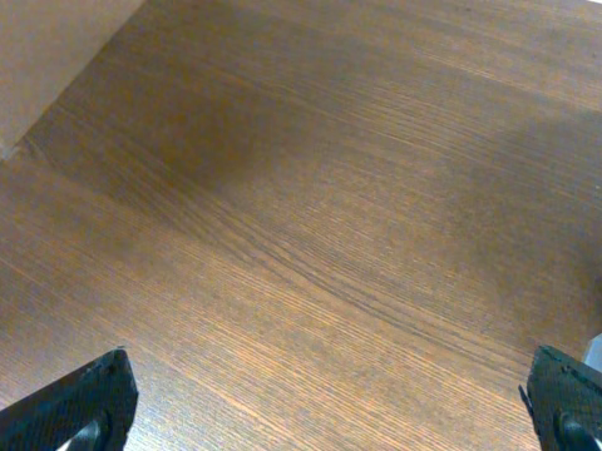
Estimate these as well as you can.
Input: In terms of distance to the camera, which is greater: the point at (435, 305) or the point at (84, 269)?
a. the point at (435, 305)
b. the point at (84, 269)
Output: b. the point at (84, 269)
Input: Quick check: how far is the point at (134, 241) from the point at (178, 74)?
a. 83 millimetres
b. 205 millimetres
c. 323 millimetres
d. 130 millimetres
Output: b. 205 millimetres
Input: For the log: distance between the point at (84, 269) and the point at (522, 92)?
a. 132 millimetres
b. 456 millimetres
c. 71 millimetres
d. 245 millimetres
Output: b. 456 millimetres
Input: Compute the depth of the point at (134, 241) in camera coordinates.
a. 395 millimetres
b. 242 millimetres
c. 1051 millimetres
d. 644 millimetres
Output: a. 395 millimetres
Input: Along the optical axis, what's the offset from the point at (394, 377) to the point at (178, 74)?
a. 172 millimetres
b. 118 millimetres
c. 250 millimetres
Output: a. 172 millimetres
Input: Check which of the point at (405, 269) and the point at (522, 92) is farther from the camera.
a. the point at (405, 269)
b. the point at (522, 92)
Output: b. the point at (522, 92)
